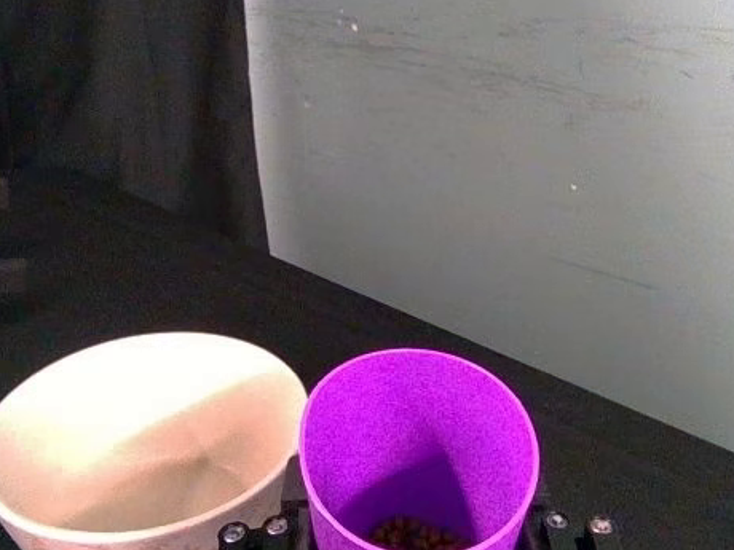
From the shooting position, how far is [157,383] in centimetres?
32.8

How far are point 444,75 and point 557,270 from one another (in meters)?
0.271

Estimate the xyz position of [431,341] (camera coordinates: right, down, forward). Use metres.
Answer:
(0.048, 0.050, 0.473)

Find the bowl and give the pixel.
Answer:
(98,533)

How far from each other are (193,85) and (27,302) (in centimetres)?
45.1

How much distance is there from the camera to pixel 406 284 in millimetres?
905

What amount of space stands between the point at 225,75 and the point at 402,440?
0.777 meters

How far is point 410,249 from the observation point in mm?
875

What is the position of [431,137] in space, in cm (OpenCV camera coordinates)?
(8.2, -17.5, 79.2)

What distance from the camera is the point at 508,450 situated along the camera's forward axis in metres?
0.152

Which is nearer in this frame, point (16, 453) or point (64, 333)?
point (16, 453)

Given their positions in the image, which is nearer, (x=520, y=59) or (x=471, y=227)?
(x=520, y=59)

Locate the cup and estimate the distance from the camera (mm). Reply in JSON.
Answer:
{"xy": [418, 453], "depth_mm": 169}

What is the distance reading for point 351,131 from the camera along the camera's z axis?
2.858 ft

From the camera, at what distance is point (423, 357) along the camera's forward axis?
6.20 inches

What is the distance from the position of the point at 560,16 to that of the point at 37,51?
63.9 cm

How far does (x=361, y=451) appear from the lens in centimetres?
16.7

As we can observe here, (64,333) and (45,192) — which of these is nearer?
(64,333)

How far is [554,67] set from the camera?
664mm
